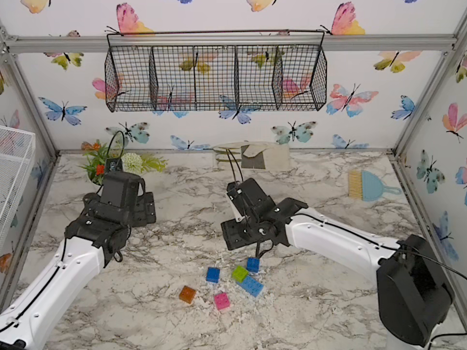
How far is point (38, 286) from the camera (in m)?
0.483
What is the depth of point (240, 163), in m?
1.198
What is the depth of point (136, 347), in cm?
83.8
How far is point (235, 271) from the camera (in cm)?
92.7
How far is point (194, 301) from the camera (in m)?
0.909
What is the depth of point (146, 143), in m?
1.254
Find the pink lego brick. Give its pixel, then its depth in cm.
(221, 300), 88.9 cm
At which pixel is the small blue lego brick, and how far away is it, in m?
(212, 274), 0.933 m
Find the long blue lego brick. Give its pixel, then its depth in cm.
(250, 285), 92.1 cm
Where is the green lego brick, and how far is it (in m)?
(240, 273), 0.918 m
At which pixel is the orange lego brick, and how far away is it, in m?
(187, 294), 0.900 m
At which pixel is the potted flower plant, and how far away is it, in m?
(97, 154), 0.983 m
